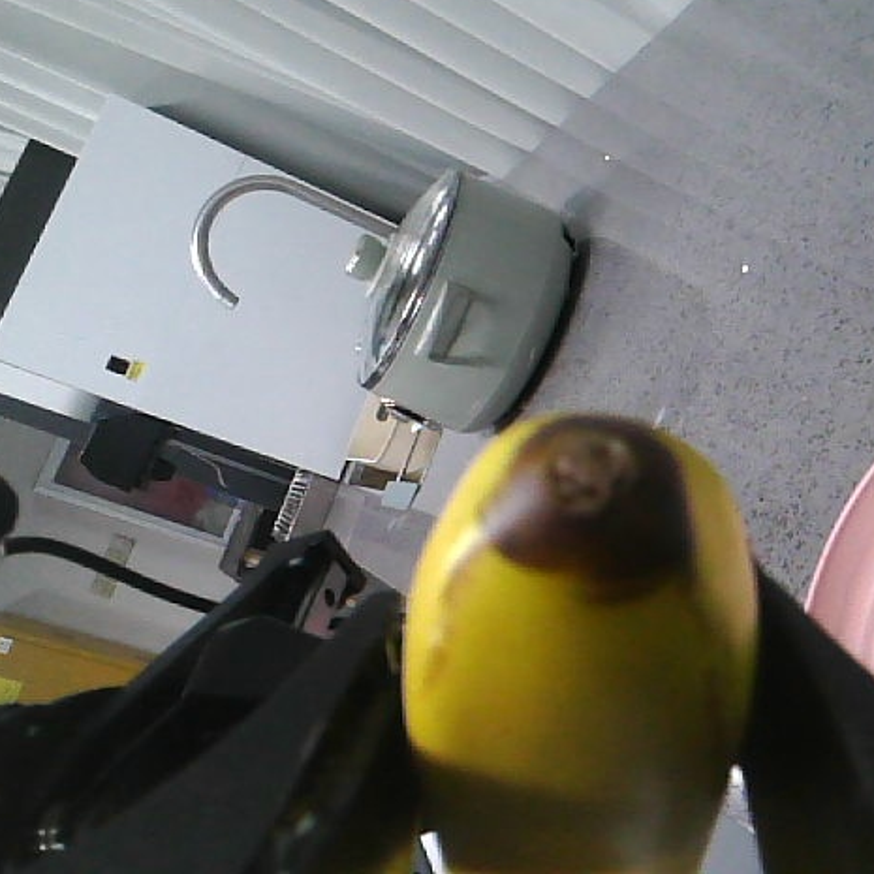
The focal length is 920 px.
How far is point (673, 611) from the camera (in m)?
0.077
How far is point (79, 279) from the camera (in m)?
1.536
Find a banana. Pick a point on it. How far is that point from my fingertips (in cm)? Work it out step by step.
Where the fingertips would meet: pixel (578, 655), depth: about 11.7 cm
Banana: pixel (583, 611), depth: about 7.5 cm
Forward = object depth - fingertip depth = 7.5 - 11.7 = -4.2 cm
Right of the fingertips: about -0.1 cm
Down from the fingertips: about -1.5 cm
Straight-line distance = sqrt(forward^2 + right^2 + down^2) = sqrt((-4.2)^2 + (-0.1)^2 + (-1.5)^2) = 4.5 cm
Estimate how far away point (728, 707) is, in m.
0.083
